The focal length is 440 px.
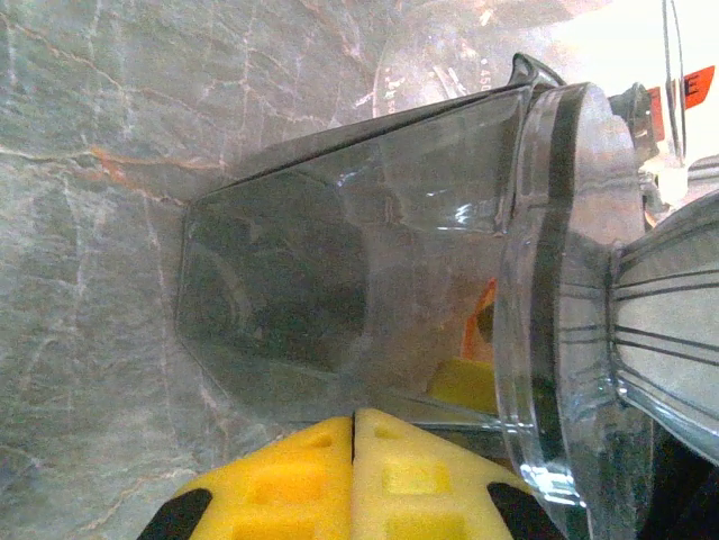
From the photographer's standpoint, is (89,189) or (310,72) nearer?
(89,189)

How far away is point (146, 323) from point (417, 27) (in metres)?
0.21

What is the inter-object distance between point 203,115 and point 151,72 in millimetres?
18

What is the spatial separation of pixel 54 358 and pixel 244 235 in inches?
2.54

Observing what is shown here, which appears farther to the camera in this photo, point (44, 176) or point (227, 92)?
point (227, 92)

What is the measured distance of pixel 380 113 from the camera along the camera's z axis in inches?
8.13

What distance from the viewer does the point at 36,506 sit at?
98 mm

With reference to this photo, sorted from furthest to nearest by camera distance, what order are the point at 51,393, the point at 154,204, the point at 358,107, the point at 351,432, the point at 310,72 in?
the point at 358,107 → the point at 310,72 → the point at 154,204 → the point at 51,393 → the point at 351,432

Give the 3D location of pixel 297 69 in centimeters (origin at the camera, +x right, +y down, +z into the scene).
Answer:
(-2.1, -7.6, 16.6)

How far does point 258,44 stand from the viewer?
0.500 feet

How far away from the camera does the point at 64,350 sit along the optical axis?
0.338 feet

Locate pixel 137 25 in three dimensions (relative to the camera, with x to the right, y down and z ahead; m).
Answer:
(-0.059, -0.067, 0.120)

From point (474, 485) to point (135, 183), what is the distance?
0.11m

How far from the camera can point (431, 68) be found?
246mm

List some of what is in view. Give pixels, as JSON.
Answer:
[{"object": "smoky clear dripper", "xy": [337, 293]}]

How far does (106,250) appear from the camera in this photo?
0.365ft

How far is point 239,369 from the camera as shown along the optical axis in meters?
0.14

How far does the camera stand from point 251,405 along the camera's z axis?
143 millimetres
